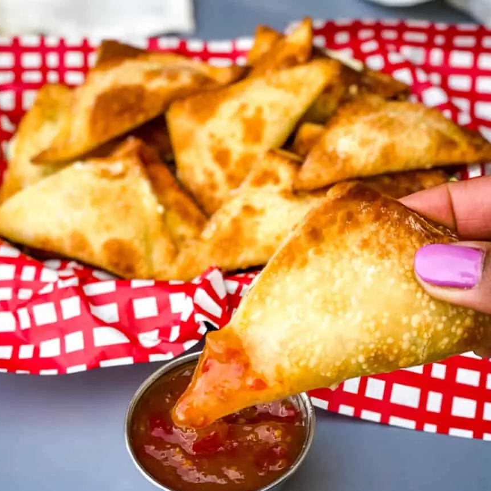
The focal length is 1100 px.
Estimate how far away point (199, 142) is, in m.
0.462
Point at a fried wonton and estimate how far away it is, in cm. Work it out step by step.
Pixel: (125, 99)
Endpoints: (34, 156), (202, 63)
Span in the image = √((202 - 34)² + (156 - 63)²) = 192 px
Physical span ≈ 8.3 cm
Depth = focal length · physical span / span in the image = 1100 · 8.3 / 192 = 47.6 cm
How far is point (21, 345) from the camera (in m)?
0.404
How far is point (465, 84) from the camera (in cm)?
50.6
